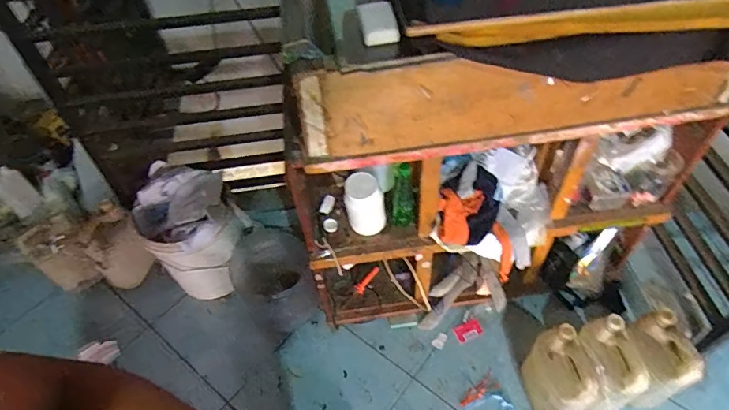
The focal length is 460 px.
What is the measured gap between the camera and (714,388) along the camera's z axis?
51.76 inches

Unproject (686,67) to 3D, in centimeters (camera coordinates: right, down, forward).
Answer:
(60.2, -25.7, 85.7)

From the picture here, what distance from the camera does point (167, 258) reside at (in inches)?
51.68

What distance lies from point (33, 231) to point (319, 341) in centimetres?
95.8

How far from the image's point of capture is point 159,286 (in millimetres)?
1655

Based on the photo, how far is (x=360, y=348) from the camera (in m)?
1.46

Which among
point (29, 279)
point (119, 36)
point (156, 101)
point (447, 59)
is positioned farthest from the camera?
point (29, 279)

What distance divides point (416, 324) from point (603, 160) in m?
0.74

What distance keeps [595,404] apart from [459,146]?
757 mm

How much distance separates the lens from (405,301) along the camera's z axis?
1498 mm

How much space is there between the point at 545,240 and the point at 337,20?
78.9cm

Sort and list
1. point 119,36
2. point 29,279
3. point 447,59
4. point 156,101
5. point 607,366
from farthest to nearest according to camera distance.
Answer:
1. point 29,279
2. point 156,101
3. point 119,36
4. point 607,366
5. point 447,59

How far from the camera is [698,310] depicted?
4.199 feet

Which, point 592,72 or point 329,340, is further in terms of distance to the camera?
point 329,340

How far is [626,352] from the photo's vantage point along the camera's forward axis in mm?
1145

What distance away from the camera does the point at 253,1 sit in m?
1.17

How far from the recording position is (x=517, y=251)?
1200mm

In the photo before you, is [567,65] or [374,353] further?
[374,353]

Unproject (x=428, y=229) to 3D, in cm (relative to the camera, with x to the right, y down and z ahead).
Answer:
(16.5, 6.5, 119.2)

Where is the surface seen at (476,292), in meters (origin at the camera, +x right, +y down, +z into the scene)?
(0.359, 0.283, 1.474)

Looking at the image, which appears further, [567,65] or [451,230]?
[451,230]

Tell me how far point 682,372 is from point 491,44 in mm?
934

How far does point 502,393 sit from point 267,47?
1.20 metres
